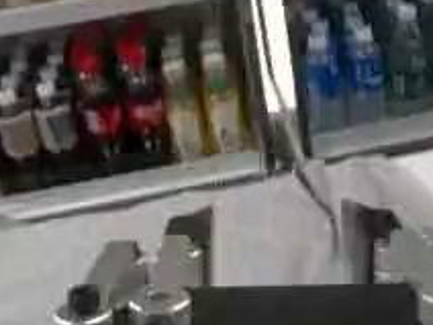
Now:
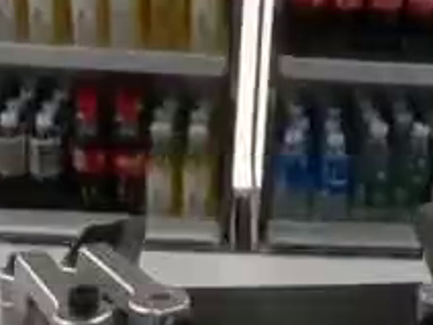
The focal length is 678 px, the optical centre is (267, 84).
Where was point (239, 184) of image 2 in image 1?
[272, 107]
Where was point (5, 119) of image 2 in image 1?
[2, 98]
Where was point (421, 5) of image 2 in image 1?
out of view
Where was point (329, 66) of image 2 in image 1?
out of view
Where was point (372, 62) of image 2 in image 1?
out of view
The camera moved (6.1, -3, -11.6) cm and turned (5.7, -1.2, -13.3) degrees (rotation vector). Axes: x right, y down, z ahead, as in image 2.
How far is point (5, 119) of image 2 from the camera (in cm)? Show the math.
Same point in image 1: (2, 98)
Lens distortion: small
Corrected for the turn = (2, 98) rotated by (-5.7, 1.2, 13.3) degrees = (14, 105)
Disparity in y = 105 − 119 = -14 px
Pixels from centre = 105 − 84 = 21 px
Depth = (focal length × move down − pixels from centre × move ahead) ÷ disparity = (678 × (-3) − 21 × (-11.6)) ÷ (-14) = (-2034 − (-243.6)) ÷ (-14) = -1790.4 ÷ (-14) = 127.9 cm
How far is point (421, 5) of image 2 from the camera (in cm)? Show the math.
Same point in image 1: out of view, so can't triangulate
Depth ≈ 122.4 cm
